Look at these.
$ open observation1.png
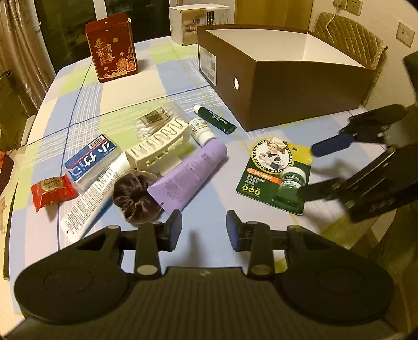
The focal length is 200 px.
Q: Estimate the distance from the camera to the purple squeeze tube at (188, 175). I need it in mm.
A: 223
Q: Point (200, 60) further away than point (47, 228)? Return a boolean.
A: true
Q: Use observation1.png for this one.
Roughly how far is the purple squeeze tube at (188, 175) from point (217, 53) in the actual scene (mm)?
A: 226
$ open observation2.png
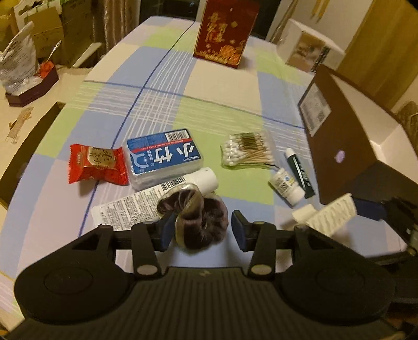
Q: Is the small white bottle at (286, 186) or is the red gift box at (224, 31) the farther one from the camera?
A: red gift box
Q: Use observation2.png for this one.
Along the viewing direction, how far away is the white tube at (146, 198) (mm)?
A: 190
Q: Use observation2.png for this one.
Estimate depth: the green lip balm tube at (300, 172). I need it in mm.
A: 268
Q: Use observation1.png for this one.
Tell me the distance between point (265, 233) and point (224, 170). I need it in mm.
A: 170
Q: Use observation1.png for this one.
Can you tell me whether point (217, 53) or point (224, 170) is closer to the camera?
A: point (224, 170)
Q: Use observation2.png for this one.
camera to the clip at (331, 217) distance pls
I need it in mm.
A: 155
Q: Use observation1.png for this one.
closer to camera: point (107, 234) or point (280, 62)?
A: point (107, 234)
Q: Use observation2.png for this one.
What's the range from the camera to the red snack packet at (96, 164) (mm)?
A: 182
